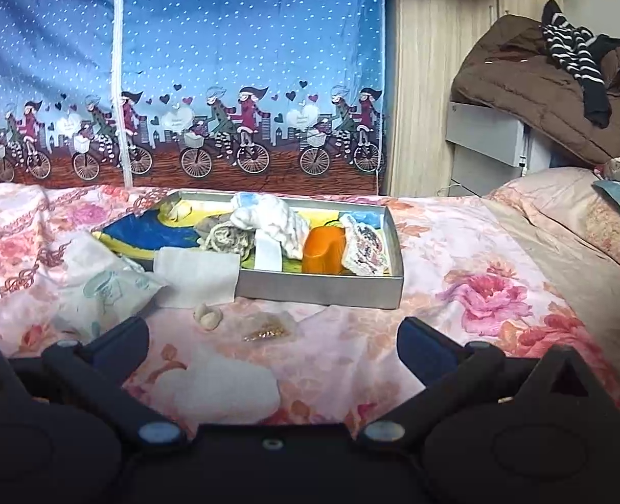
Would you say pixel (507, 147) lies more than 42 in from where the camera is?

No.

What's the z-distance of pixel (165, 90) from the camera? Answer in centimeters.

97.0 cm.

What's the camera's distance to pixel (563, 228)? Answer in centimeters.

60.7 cm.

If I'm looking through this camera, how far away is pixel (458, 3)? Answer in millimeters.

966 mm.

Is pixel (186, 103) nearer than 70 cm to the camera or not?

No.

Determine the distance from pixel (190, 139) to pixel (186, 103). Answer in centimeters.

11.0 cm.

